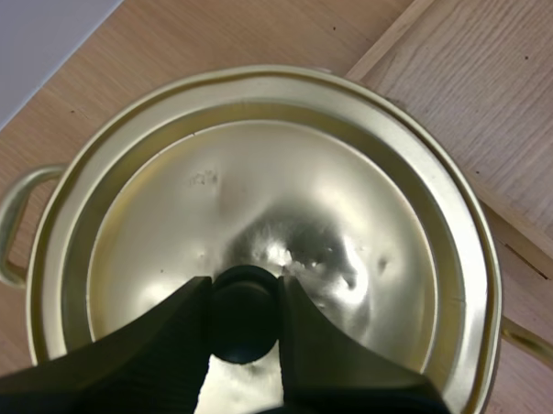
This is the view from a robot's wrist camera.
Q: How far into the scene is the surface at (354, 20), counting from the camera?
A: Looks like 0.219 m.
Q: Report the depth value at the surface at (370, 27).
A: Close to 0.218 m.
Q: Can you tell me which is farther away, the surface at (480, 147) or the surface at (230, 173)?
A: The surface at (480, 147) lies farther out.
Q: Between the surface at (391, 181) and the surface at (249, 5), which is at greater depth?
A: The farther one is the surface at (249, 5).
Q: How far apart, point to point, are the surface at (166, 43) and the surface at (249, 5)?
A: Roughly 0.058 m in a straight line.
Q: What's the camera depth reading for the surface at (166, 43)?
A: The surface at (166, 43) sits about 0.226 m away.
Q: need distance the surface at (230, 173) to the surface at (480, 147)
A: Just about 0.147 m.
